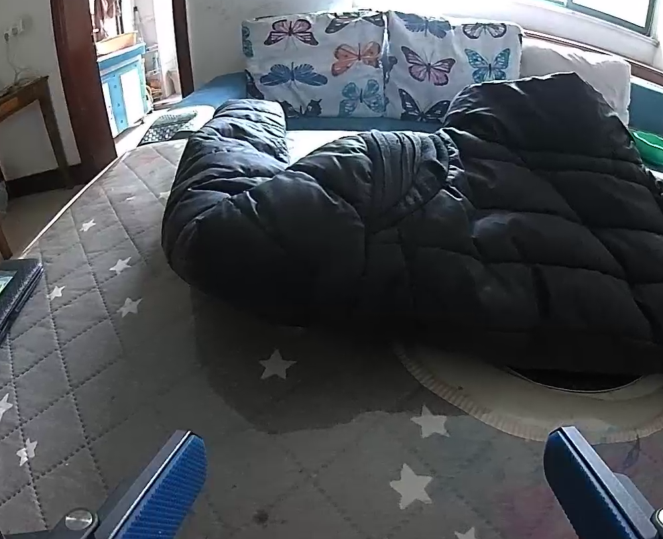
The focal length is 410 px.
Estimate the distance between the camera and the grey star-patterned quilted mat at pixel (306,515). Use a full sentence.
Along the camera's viewing axis, the grey star-patterned quilted mat at pixel (306,515) is 0.207 m out.

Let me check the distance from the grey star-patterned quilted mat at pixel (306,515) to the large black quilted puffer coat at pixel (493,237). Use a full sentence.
From the grey star-patterned quilted mat at pixel (306,515) to the large black quilted puffer coat at pixel (493,237) it is 0.224 m.

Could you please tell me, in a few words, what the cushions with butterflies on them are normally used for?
Leaning back on comfortably

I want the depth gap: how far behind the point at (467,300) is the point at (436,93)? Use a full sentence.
Along the depth axis, the point at (436,93) lies beyond the point at (467,300) by 1.724 m.

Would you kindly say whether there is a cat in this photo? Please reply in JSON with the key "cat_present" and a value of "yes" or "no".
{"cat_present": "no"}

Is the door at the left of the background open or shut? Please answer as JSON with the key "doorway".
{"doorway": "open"}

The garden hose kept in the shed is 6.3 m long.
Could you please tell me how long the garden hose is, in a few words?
6.3 m

